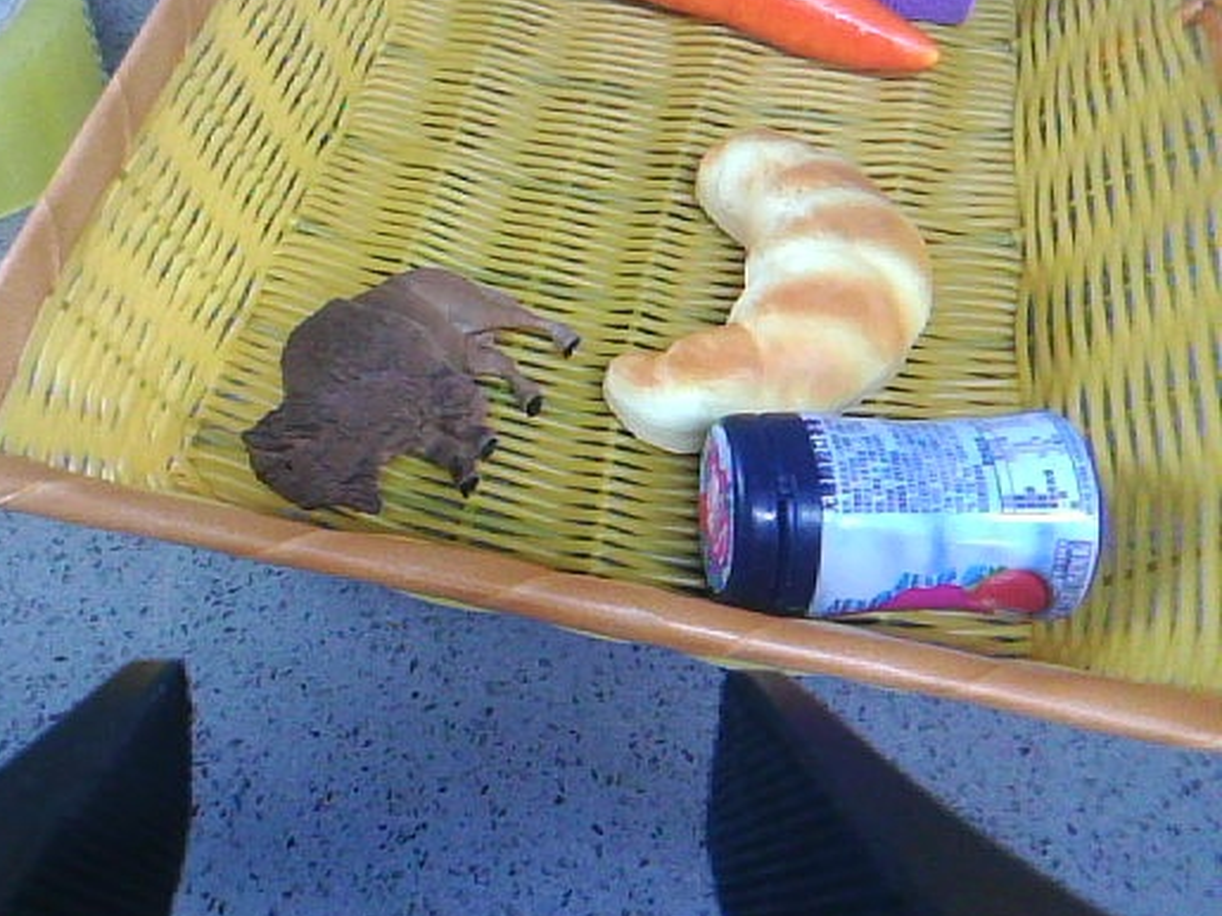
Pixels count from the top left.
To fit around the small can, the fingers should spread 0.04 m.
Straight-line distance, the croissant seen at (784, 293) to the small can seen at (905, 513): 0.07 m.
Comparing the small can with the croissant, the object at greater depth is the croissant.
